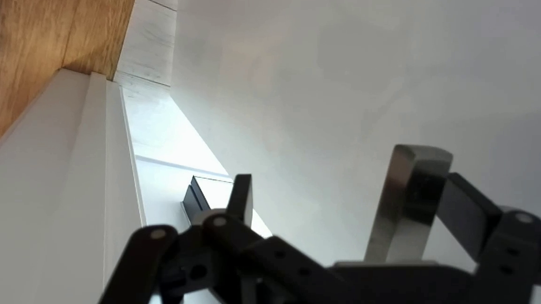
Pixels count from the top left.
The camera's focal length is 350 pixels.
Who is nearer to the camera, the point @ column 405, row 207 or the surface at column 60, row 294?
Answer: The point @ column 405, row 207.
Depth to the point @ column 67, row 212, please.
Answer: 30.6 cm.
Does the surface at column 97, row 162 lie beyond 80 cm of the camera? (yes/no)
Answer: no
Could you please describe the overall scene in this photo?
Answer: Black mechanical parts, likely belonging to a gripper, extend along the bottom and right of the view in front of a large, plain pale grey surface. A shiny metallic bar-like piece stands near the right side, and a small dark-sided object with a light face is near the black parts on the left. White panels and a patch of brown wood grain are visible toward the left, with bright light falling on part of the white surface.
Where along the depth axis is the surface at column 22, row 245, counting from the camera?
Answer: That's 25.4 cm.
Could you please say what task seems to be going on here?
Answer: Possibly reaching for a metallic handle-like piece, though it's unclear.
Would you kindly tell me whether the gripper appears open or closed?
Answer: It appears to be open.
